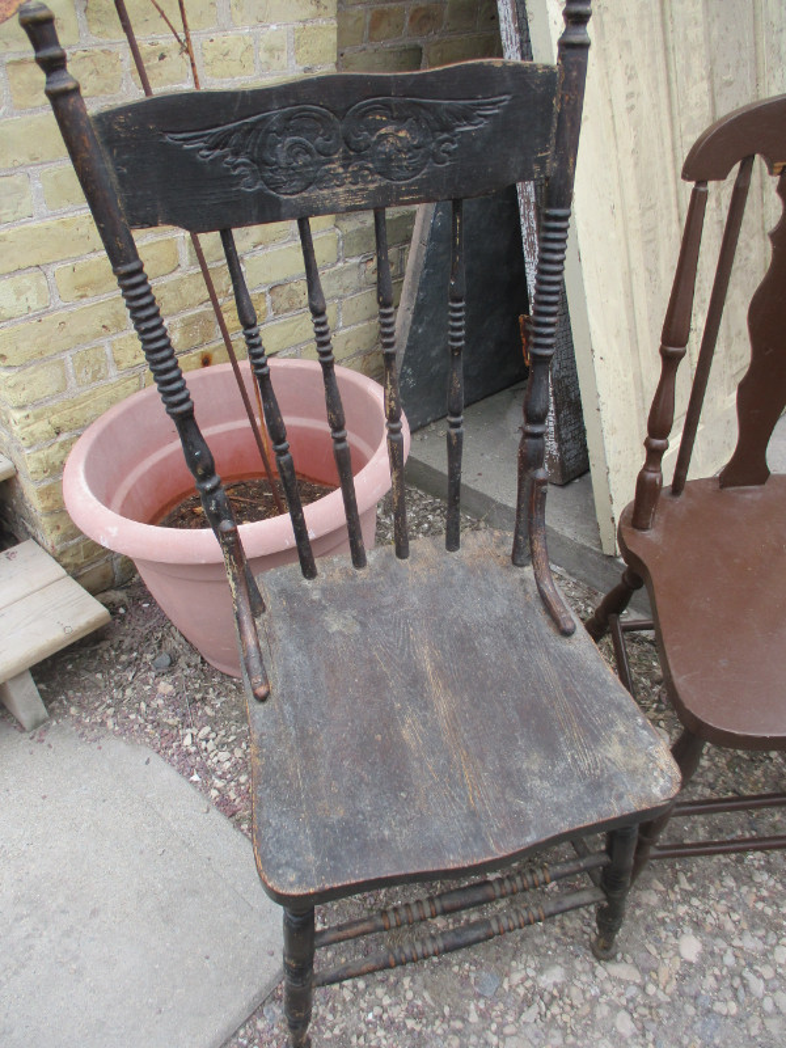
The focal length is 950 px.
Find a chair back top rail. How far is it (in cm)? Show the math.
Pixel: (329, 143)
Endpoints: (113, 167), (553, 119)
Span in the image = √((553 - 113)² + (167 - 119)²) = 443 px
Physical span ≈ 38.2 cm
Distance from the camera = focal length · physical span / span in the image = 950 · 38.2 / 443 = 81.9 cm
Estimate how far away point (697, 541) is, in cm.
105.6
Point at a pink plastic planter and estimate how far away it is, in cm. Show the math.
Pixel: (160, 478)
Endpoints: (94, 539), (406, 429)
Span in the image = √((406 - 94)² + (539 - 429)²) = 331 px
Physical span ≈ 45.6 cm
Distance from the camera = focal length · physical span / span in the image = 950 · 45.6 / 331 = 130.9 cm
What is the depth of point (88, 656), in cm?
142.9
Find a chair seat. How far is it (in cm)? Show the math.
Pixel: (434, 723)
Endpoints: (253, 731), (642, 719)
Span in the image = √((642 - 253)² + (731 - 719)²) = 389 px
Physical span ≈ 36.4 cm
Distance from the camera = focal length · physical span / span in the image = 950 · 36.4 / 389 = 88.9 cm
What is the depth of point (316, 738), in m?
0.888
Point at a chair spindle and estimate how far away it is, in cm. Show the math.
Pixel: (269, 402)
Endpoints: (224, 229), (311, 578)
Span in the image = √((311 - 224)² + (578 - 229)²) = 360 px
Physical span ≈ 34.6 cm
Distance from the camera = focal length · physical span / span in the image = 950 · 34.6 / 360 = 91.3 cm
